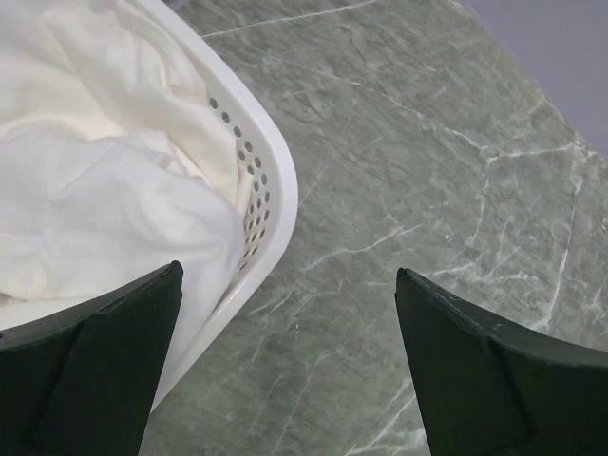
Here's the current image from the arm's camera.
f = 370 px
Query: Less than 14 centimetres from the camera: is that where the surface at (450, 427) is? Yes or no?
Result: Yes.
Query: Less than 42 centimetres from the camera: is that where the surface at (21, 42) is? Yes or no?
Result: Yes.
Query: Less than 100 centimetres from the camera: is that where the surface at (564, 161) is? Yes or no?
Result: Yes.
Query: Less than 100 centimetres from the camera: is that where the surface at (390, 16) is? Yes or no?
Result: Yes.
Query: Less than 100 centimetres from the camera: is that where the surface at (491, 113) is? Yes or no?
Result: Yes.
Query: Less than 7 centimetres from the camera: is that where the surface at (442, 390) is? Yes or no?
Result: No.
